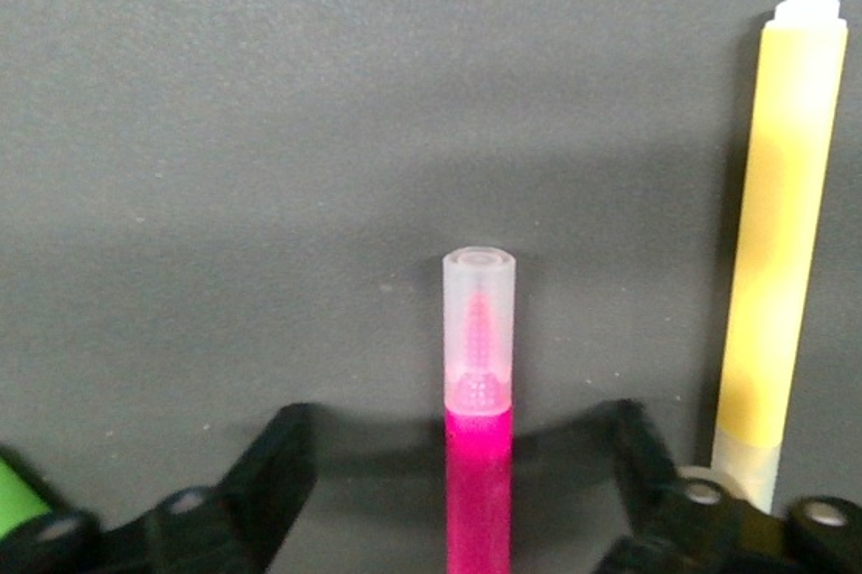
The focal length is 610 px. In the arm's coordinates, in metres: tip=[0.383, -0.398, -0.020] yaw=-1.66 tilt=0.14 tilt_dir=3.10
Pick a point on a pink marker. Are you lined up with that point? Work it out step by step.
Pink marker: at (476, 441)
Going straight down, the gripper lands at: (464, 450)
Error right in the picture ≈ 0.004 m
Error up in the picture ≈ 0.018 m
Picture right, in the arm's axes = (cos(yaw), sin(yaw)) = (cos(-1.66), sin(-1.66)) = (-0.089, -0.996)
Picture up, in the arm's axes = (-sin(yaw), cos(yaw)) = (0.996, -0.089)
Move = error right × picture right + error up × picture up = 0.004 × (-0.089, -0.996) + 0.018 × (0.996, -0.089) = (0.018, -0.006) m
New position = tip + move = (0.383, -0.398) + (0.018, -0.006) = (0.401, -0.404) m
Distance to move = √(0.018² + (-0.006)²) = 0.019 m
Lined up (within 0.02 m)? 0.019 < 0.02, so yes
